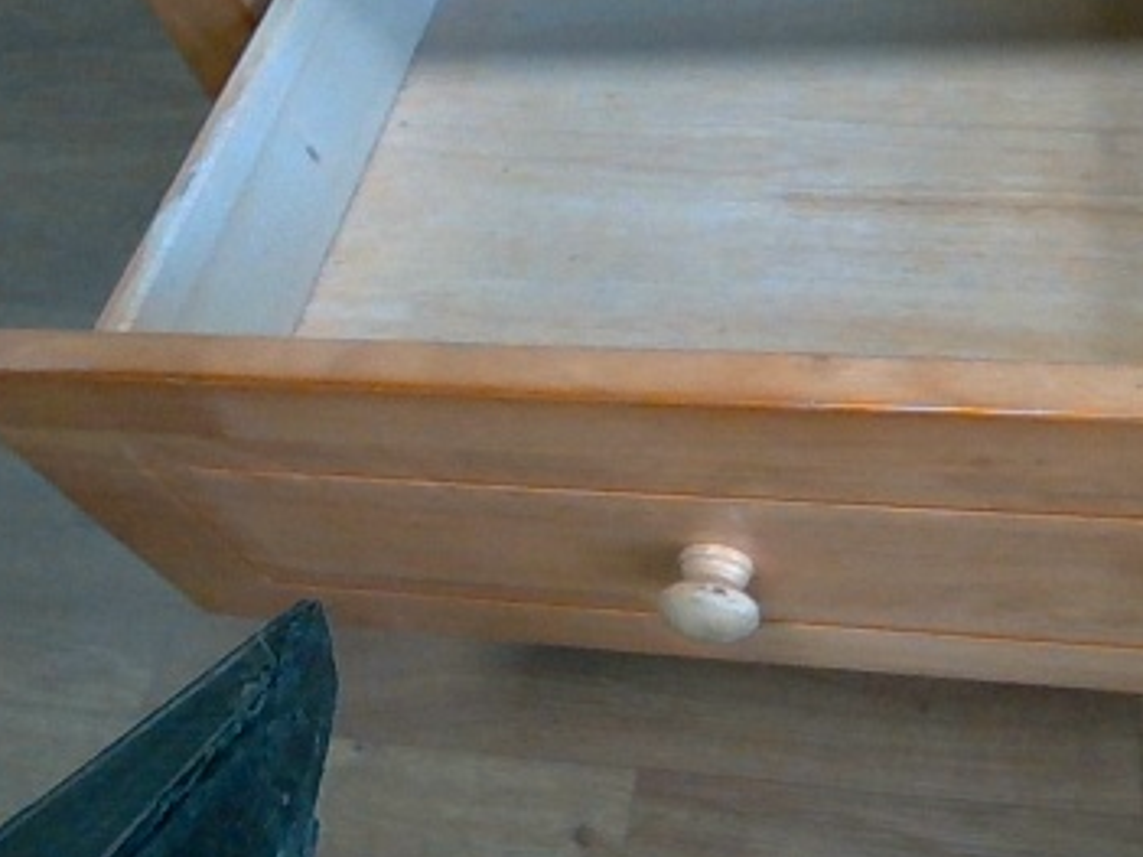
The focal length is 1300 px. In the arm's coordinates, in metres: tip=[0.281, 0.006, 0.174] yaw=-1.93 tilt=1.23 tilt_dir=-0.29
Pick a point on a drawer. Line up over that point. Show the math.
Drawer: pixel (955, 246)
Where the gripper would land: below the image
Gap right in the image ≈ 0.022 m
Gap up in the image ≈ 0.246 m
Image right, in the arm's axes = (cos(yaw), sin(yaw)) = (cos(-1.93), sin(-1.93)) = (-0.352, -0.936)
Image up, in the arm's axes = (-sin(yaw), cos(yaw)) = (0.936, -0.352)
Move = gap right × image right + gap up × image up = 0.022 × (-0.352, -0.936) + 0.246 × (0.936, -0.352) = (0.223, -0.107) m
Target = tip + move = (0.281, 0.006) + (0.223, -0.107) = (0.504, -0.101) m
Distance to move = √(0.223² + (-0.107)²) = 0.247 m
Lined up to begin with (within 0.02 m)? 0.247 ≥ 0.02, so no
